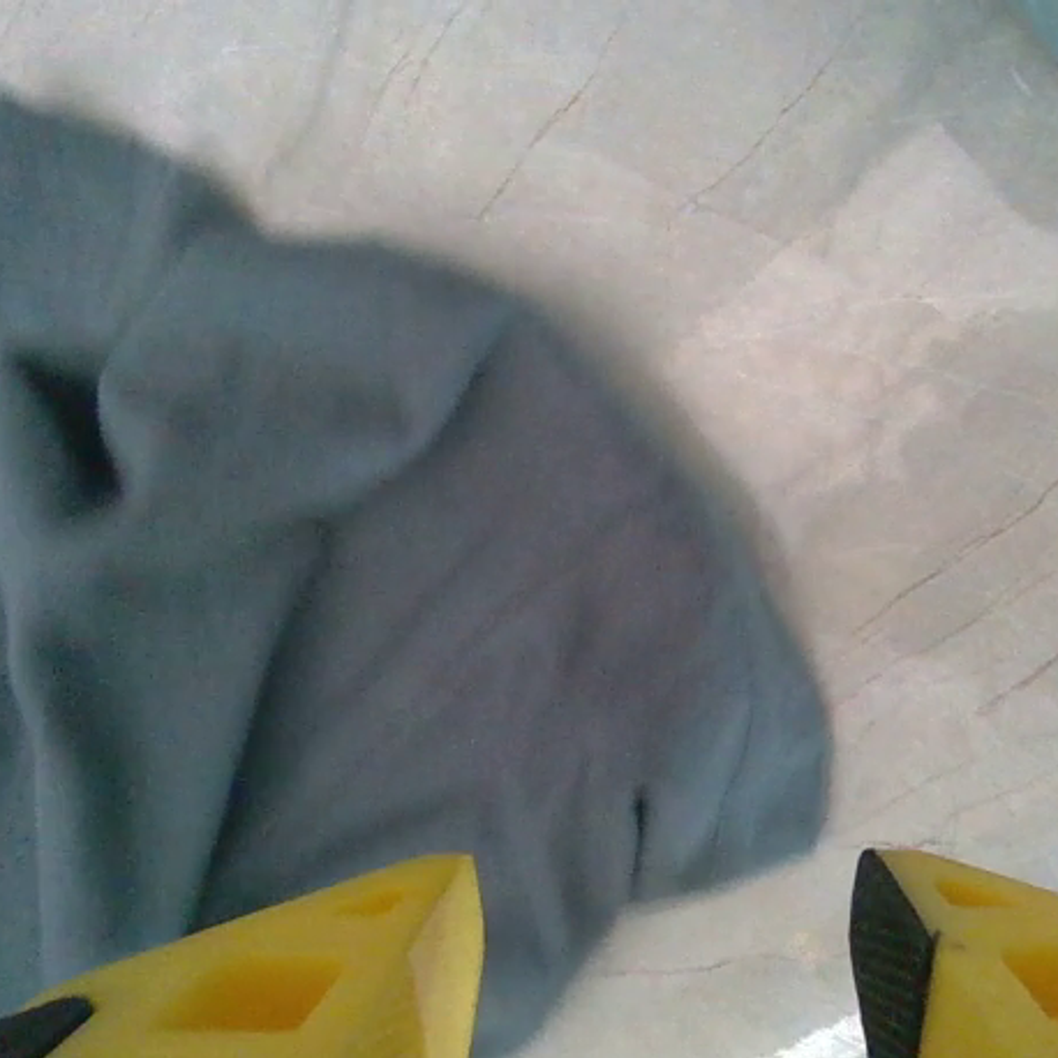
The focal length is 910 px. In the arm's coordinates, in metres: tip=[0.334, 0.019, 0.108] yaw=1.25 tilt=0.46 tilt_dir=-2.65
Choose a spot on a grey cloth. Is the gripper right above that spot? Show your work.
Grey cloth: pixel (317, 578)
Spot straight below the gripper: (829, 663)
Gap right in the picture: about -0.123 m
Gap up in the picture: about 0.013 m
Picture right, in the arm's axes = (cos(yaw), sin(yaw)) = (cos(1.25), sin(1.25)) = (0.315, 0.949)
Picture up, in the arm's axes = (-sin(yaw), cos(yaw)) = (-0.949, 0.315)
Move = gap right * picture right + gap up * picture up = -0.123 * (0.315, 0.949) + 0.013 * (-0.949, 0.315) = (-0.051, -0.113) m
Goal = tip + move = (0.334, 0.019) + (-0.051, -0.113) = (0.283, -0.094) m
Length of the move = sqrt((-0.051)^2 + (-0.113)^2) = 0.124 m
Lined up (within 0.02 m)? 0.124 >= 0.02, so no
